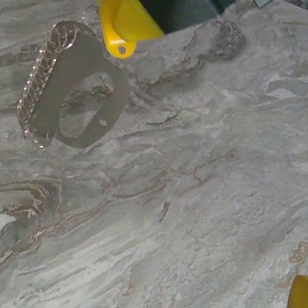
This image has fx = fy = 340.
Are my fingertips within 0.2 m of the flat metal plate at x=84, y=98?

No.

